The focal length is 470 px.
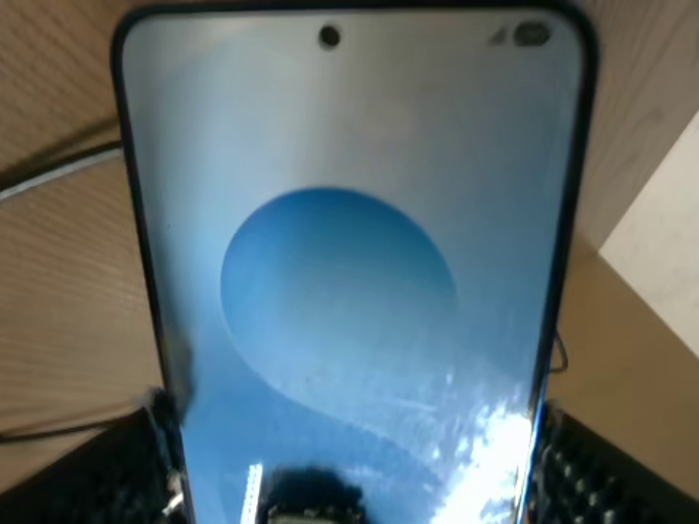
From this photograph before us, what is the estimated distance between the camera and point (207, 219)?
0.081m

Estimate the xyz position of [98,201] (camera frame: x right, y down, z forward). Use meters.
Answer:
(-0.083, -0.020, 0.156)

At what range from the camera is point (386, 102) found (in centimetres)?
7.0

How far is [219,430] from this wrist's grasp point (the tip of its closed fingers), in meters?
0.027

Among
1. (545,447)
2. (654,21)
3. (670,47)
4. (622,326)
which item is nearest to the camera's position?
(545,447)

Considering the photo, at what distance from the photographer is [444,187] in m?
0.075

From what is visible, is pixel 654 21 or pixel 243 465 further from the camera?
pixel 654 21

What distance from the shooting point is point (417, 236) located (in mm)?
78

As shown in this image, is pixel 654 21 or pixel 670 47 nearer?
pixel 654 21

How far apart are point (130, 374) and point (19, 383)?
2.38 inches

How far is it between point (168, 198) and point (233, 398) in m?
0.041

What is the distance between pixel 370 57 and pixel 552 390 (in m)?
0.870

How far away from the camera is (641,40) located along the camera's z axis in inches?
10.36

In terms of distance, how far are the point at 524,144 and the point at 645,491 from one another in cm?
5.1

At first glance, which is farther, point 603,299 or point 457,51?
point 603,299

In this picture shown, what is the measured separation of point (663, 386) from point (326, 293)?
0.893 metres

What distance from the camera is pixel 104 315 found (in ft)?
0.695

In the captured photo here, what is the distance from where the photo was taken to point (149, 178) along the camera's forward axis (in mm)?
79

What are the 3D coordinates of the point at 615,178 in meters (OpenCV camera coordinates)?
(0.282, -0.089, 0.496)

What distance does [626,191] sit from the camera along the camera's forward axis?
1.923 ft

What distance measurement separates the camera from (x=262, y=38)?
0.069 meters

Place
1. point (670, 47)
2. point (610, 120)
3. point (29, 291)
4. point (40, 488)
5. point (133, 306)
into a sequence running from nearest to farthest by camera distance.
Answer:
point (40, 488)
point (29, 291)
point (133, 306)
point (670, 47)
point (610, 120)

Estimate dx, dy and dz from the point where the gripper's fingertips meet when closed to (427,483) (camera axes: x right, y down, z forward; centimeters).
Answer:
(1.6, 1.2, 0.2)

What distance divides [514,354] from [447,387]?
14 mm

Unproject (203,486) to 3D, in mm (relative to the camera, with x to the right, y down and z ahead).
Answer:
(-32, 49, 102)

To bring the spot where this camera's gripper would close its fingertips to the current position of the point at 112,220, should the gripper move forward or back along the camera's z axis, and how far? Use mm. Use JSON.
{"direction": "forward", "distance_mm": 72}

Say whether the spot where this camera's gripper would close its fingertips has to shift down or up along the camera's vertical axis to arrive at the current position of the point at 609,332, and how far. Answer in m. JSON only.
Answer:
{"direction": "down", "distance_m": 0.092}
